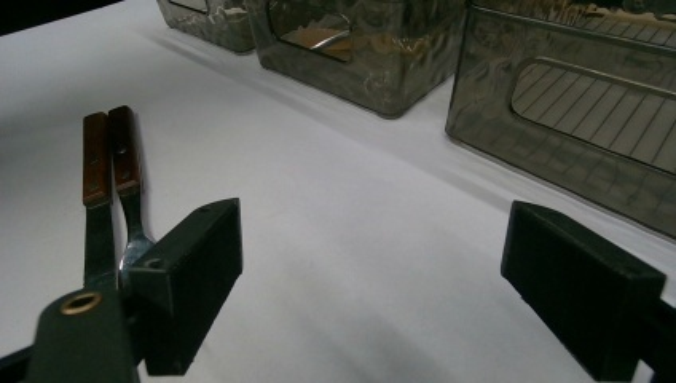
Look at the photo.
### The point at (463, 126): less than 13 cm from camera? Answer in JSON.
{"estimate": false}

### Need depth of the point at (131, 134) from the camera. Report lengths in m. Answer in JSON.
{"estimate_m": 0.236}

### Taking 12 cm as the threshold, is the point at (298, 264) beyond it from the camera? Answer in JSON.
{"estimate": true}

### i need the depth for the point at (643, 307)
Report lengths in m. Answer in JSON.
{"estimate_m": 0.064}

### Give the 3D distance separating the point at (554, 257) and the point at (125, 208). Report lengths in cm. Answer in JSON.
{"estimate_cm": 20.3}

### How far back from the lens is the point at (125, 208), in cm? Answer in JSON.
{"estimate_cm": 19.3}

